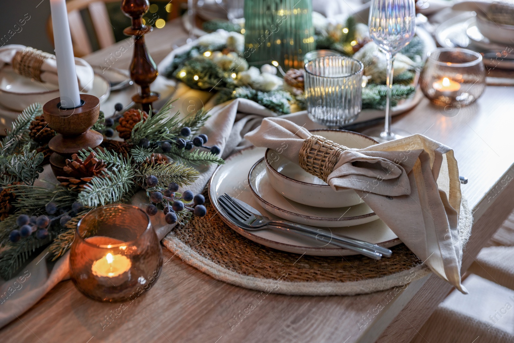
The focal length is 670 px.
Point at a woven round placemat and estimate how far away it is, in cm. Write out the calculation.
Pixel: (288, 266)
Edge pixels: (165, 245), (429, 271)
Size in pixels = √((429 - 165)² + (271 - 245)²) = 265 px
Real size ≈ 30.1 cm
Distance from the camera = focal length · real size / size in pixels = 670 · 30.1 / 265 = 76.1 cm
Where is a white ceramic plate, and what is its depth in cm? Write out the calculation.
Pixel: (276, 238)
Edge pixels: (210, 181), (397, 244)
Size in pixels = √((397 - 210)² + (244 - 181)²) = 197 px
Real size ≈ 23.3 cm
Distance from the camera = focal length · real size / size in pixels = 670 · 23.3 / 197 = 79.2 cm
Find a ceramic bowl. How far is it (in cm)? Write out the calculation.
Pixel: (310, 182)
Edge pixels: (274, 187), (376, 142)
Size in pixels = √((376 - 274)² + (187 - 142)²) = 111 px
Real size ≈ 13.7 cm
Distance from the camera = focal length · real size / size in pixels = 670 · 13.7 / 111 = 82.7 cm
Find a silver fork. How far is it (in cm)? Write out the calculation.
Pixel: (264, 221)
Edge pixels: (221, 196), (390, 253)
Size in pixels = √((390 - 221)² + (253 - 196)²) = 178 px
Real size ≈ 21.0 cm
Distance from the camera = focal length · real size / size in pixels = 670 · 21.0 / 178 = 79.0 cm
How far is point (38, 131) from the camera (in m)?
0.881
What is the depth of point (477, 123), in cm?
105.8
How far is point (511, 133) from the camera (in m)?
1.025
